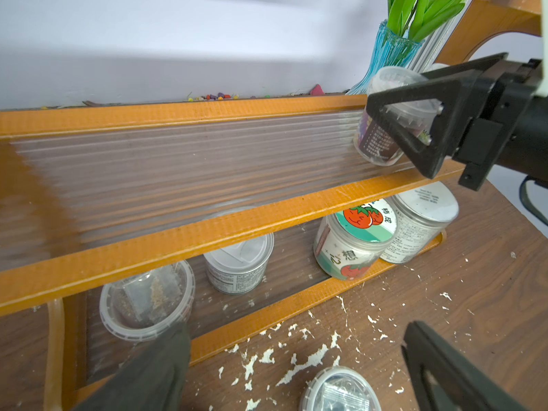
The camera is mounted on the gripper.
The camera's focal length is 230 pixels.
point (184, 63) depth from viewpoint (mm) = 463
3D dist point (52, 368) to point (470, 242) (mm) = 578
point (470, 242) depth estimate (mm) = 396
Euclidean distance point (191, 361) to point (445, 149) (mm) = 278
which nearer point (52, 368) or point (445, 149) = point (445, 149)
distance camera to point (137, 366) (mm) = 73
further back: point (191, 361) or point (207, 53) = point (207, 53)
